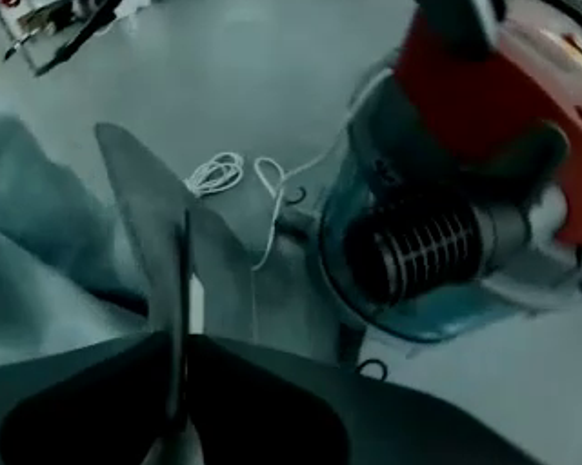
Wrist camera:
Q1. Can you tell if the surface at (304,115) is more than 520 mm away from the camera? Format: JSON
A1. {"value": true}

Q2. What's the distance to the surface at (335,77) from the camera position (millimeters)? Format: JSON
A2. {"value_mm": 846}

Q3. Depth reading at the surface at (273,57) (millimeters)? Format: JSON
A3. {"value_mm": 897}

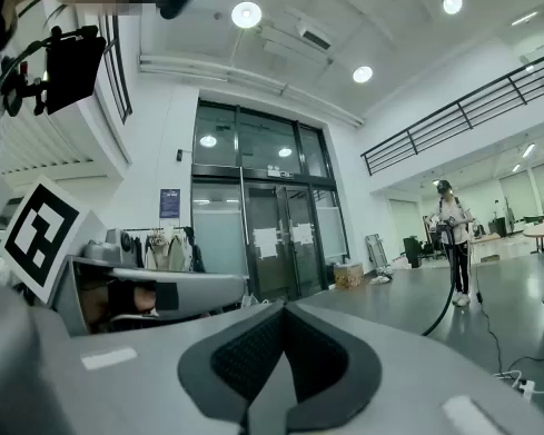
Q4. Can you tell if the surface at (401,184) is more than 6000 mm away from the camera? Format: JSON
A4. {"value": false}

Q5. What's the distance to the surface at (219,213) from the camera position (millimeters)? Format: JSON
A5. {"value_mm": 3162}

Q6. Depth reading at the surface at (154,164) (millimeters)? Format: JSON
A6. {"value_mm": 2465}

